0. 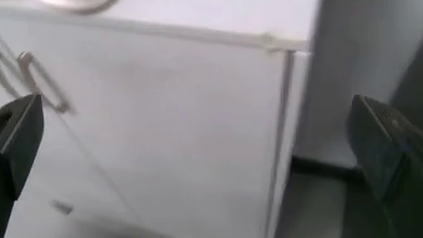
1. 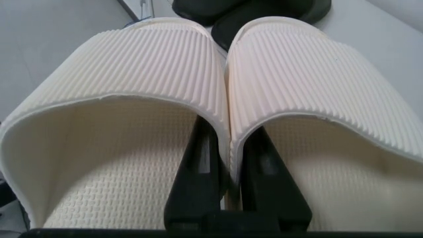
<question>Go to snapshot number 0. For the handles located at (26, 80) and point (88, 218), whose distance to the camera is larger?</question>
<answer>Point (88, 218).</answer>
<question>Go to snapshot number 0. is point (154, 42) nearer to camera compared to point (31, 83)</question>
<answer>Yep.</answer>
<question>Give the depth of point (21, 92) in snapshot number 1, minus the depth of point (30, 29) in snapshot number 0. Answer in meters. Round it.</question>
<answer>0.83 metres.</answer>
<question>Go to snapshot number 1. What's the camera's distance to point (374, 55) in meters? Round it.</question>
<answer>0.40 metres.</answer>
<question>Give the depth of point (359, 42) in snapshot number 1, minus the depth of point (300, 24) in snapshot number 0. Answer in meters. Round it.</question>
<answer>0.09 metres.</answer>
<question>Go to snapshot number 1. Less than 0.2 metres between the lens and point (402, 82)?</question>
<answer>Nope.</answer>
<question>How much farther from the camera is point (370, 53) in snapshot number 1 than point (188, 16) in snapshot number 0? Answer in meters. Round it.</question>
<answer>0.07 metres.</answer>
